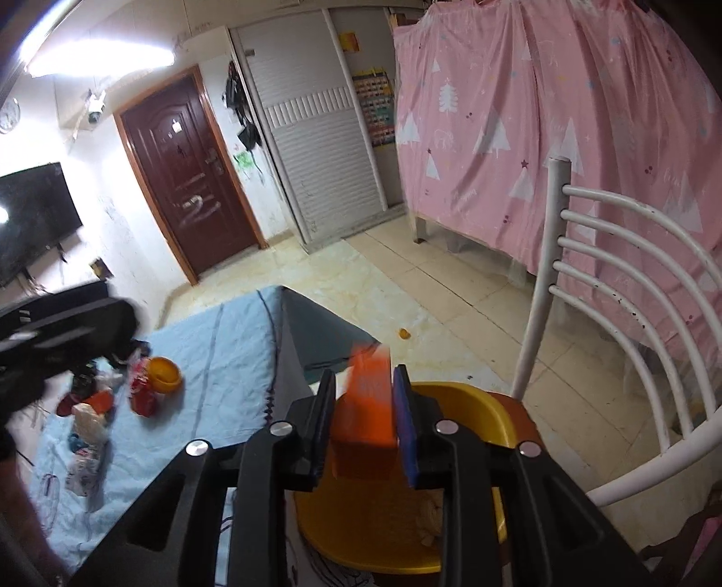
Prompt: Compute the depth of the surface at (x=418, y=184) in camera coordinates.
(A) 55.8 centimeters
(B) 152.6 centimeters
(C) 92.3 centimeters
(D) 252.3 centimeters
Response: (B)

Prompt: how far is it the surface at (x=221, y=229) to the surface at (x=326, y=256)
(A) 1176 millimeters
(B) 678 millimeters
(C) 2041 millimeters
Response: (A)

